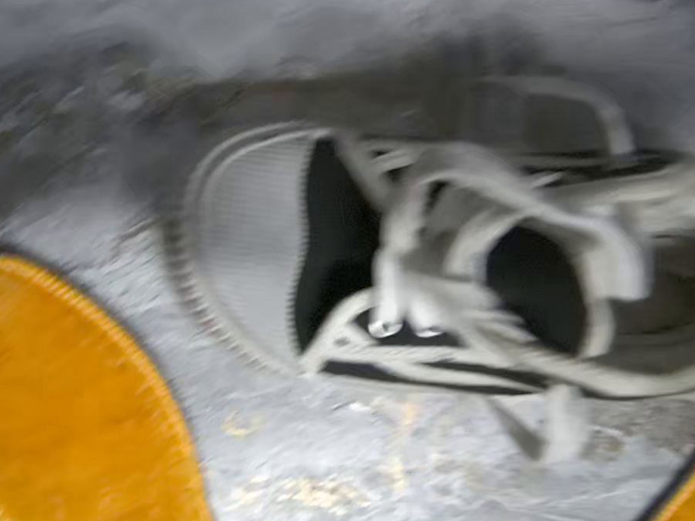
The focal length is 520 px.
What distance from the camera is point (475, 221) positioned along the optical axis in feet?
0.49

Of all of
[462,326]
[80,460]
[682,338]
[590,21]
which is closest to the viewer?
[462,326]

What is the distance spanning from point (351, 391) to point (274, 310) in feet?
0.22

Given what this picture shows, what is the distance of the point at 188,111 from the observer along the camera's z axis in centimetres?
19.9

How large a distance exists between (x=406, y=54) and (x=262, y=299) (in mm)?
118

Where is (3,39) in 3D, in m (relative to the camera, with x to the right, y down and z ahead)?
(-0.126, -0.076, 0.178)

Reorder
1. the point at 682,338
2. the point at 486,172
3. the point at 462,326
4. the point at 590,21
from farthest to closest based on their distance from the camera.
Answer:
the point at 590,21 > the point at 682,338 > the point at 462,326 > the point at 486,172

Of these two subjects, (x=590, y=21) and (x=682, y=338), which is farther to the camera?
(x=590, y=21)

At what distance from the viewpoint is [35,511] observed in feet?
0.60

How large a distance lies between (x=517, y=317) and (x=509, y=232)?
0.02 meters

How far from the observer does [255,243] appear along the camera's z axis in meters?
0.17

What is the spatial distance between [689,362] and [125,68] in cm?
22.4

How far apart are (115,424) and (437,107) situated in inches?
7.05

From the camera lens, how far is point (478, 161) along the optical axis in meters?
0.14

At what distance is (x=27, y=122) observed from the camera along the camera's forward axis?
0.596 ft

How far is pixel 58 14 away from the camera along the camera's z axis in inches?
7.20

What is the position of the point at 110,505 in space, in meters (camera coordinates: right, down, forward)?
(-0.093, 0.089, 0.191)

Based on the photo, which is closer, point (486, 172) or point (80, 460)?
point (486, 172)

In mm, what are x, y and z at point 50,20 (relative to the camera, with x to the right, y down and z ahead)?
(-111, -83, 182)

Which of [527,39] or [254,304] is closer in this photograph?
[254,304]

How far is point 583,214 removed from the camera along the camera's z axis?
0.14 meters

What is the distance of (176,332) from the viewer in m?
0.20

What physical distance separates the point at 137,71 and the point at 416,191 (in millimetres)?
118
